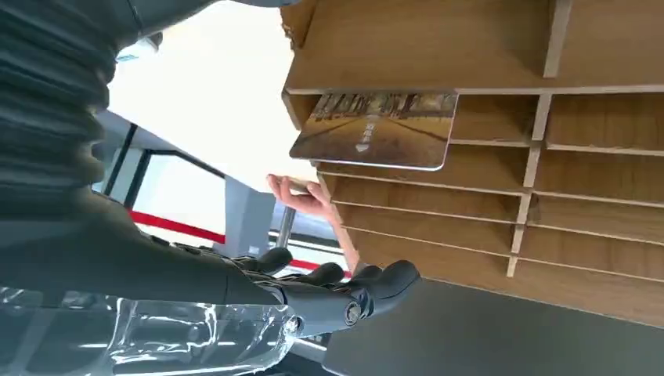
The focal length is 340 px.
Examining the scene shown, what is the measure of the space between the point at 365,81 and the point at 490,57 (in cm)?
4.5

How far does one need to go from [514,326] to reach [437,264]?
0.120 meters

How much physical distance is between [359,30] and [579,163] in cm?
10.7

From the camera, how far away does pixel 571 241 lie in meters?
0.172

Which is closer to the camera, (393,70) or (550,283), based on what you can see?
(393,70)

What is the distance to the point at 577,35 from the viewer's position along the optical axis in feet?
0.358

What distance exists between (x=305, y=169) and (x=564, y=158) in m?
0.421

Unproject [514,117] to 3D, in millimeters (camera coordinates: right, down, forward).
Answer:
(71, -29, 132)

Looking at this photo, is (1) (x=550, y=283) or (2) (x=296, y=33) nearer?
(2) (x=296, y=33)

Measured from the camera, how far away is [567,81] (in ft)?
0.346

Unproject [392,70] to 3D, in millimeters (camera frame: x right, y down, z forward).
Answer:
(23, -46, 130)

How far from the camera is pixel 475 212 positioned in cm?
17.1

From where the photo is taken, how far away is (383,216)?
0.690 feet

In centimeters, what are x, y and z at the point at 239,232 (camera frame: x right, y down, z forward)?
(-40.1, 18.0, 146.1)

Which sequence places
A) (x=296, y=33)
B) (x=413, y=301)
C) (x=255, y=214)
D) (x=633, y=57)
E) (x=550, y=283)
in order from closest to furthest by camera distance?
(x=633, y=57) < (x=296, y=33) < (x=550, y=283) < (x=413, y=301) < (x=255, y=214)

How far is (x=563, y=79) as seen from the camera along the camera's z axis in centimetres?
10.6

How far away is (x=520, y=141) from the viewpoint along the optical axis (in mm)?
129

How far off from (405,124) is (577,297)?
152mm

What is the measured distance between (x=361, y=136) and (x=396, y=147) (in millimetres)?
15

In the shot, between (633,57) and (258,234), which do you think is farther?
(258,234)

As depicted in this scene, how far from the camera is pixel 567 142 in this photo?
0.121 meters

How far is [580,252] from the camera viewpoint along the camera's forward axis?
0.169 metres

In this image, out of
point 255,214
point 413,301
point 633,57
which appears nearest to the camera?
point 633,57
